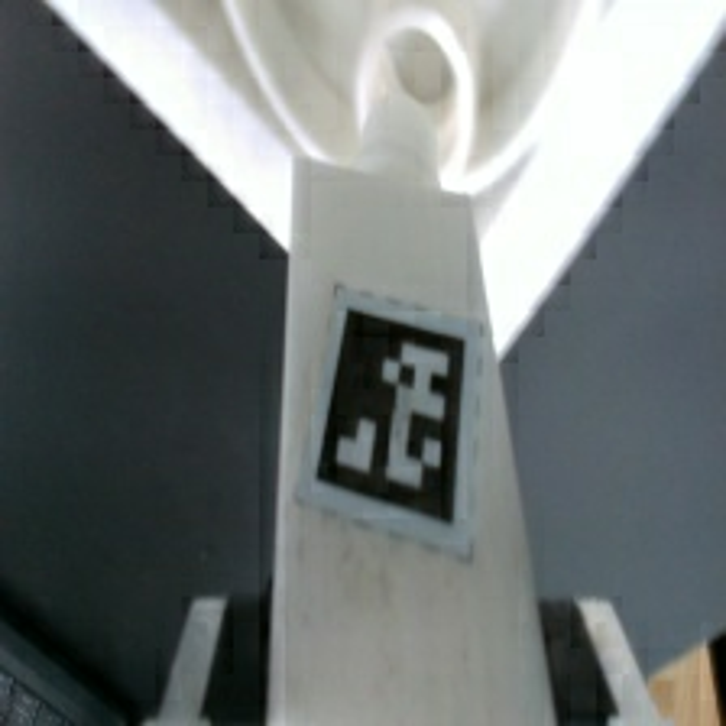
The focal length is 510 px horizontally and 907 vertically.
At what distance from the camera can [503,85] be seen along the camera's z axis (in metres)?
0.145

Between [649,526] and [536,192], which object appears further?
[649,526]

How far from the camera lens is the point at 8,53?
0.631 ft

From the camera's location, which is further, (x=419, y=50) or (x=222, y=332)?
(x=222, y=332)

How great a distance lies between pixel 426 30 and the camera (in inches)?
5.65

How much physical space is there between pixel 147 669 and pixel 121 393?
0.172 m

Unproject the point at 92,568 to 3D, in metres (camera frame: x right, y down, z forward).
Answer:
(-0.179, 0.077, 0.333)

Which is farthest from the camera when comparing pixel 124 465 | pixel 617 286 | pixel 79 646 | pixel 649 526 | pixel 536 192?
pixel 79 646

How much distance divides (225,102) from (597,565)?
198 millimetres

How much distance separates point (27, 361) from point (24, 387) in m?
0.014

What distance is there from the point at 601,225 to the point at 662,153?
21 mm

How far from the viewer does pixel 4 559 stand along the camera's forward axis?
35.2 centimetres

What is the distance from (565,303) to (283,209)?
10.3cm

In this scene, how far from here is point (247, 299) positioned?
0.714 ft

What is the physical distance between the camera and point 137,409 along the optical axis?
0.261 m

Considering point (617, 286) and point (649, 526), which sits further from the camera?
point (649, 526)

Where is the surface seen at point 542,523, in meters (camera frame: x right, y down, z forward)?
(0.080, 0.043, 0.235)

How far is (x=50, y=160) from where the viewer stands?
20.9cm

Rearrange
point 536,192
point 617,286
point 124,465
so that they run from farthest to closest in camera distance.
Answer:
point 124,465, point 617,286, point 536,192

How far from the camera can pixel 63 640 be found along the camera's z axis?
386 millimetres

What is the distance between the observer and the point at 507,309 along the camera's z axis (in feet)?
0.514

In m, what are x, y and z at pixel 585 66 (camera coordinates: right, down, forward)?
(0.053, -0.040, 0.126)

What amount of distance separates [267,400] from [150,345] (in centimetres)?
5.6
